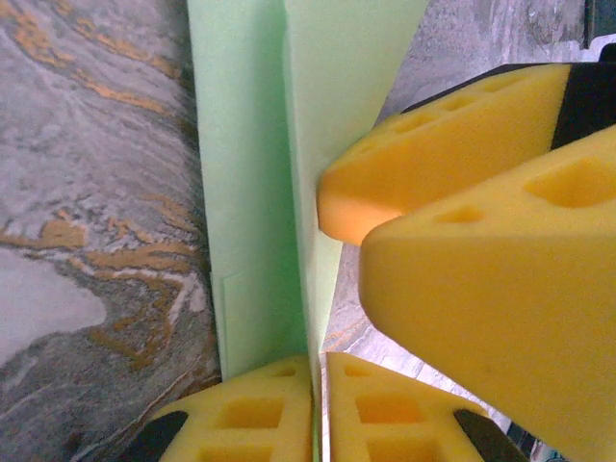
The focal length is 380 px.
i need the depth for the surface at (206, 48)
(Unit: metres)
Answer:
0.063 metres
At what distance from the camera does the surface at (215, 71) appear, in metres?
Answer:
0.065 metres
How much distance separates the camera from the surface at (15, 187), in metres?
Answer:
0.048 metres
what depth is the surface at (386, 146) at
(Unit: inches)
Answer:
3.2 inches
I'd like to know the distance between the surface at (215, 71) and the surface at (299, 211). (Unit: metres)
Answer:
0.032 metres
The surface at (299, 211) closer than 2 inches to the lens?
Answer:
no
